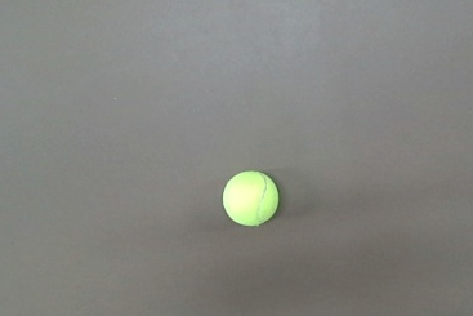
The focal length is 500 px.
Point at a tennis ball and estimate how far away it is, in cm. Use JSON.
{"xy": [250, 194], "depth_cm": 57.8}
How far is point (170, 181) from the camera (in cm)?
63.4
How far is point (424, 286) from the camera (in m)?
0.637
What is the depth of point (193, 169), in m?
0.632
